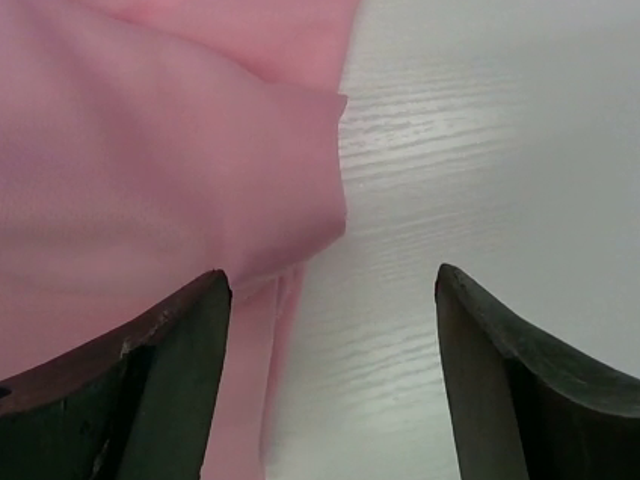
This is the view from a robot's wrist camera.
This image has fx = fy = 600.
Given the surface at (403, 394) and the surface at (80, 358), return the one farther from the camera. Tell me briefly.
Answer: Farther: the surface at (403, 394)
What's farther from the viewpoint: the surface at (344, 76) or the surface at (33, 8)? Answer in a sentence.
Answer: The more distant is the surface at (344, 76).
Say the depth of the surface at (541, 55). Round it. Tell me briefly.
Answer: 22 cm, roughly.
